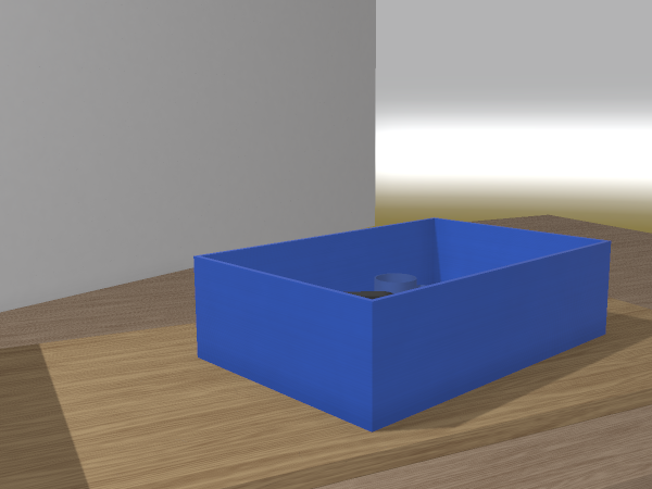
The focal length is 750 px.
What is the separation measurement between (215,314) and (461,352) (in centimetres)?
38.7

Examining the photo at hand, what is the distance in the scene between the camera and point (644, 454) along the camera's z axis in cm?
232.2

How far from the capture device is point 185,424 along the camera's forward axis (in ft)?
3.218

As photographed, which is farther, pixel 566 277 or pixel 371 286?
pixel 371 286

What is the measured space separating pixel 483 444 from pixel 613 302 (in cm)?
72.2

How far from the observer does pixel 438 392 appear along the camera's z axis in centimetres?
103.4

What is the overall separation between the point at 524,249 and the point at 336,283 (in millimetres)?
367

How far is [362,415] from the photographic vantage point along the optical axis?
0.960 m

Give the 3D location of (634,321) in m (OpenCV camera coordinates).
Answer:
(0.586, 0.146, 1.427)

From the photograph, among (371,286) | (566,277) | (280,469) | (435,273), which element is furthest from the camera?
(435,273)

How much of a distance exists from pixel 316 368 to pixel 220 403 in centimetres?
14.8

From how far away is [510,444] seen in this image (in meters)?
2.399

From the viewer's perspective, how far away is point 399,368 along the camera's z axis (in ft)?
3.187

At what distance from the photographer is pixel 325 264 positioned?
4.592 feet

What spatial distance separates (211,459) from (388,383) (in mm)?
239

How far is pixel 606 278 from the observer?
1.324 m

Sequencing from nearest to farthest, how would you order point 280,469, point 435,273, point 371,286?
1. point 280,469
2. point 371,286
3. point 435,273

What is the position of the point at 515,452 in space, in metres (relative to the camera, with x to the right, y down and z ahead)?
(0.592, 0.649, 2.346)

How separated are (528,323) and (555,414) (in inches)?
7.22

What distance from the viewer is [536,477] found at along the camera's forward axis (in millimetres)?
2188

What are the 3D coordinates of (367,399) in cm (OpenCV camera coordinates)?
(5.3, 19.5, 94.9)
